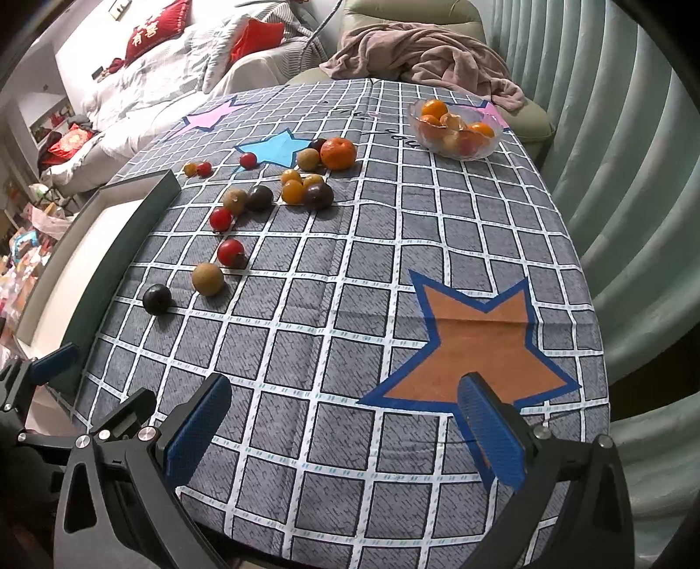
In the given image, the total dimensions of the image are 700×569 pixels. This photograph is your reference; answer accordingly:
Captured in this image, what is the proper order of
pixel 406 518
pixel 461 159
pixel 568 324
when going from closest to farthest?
1. pixel 406 518
2. pixel 568 324
3. pixel 461 159

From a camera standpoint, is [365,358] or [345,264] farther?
[345,264]

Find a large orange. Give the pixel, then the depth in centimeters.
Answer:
(337, 153), 25.1 centimeters

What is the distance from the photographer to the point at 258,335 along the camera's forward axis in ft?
0.58

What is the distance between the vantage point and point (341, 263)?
20.5 centimetres

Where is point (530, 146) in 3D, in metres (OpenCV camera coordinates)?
(0.648, -0.528, 0.652)

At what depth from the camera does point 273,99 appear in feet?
1.47

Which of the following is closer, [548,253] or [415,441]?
[415,441]

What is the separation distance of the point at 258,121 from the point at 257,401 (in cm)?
44.4

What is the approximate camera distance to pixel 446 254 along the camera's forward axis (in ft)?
0.66

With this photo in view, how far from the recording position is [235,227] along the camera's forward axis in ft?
0.78

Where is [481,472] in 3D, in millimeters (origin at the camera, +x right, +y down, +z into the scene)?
(83, 103, 121)

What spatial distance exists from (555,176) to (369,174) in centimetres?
82.4

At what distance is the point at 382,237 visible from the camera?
218mm

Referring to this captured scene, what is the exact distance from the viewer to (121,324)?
0.19m

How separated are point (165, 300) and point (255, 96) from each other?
579 mm

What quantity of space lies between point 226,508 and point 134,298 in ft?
0.66

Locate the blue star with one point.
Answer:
(274,148)

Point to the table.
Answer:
(437, 228)

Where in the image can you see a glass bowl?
(455,127)

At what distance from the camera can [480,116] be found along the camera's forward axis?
27.1cm
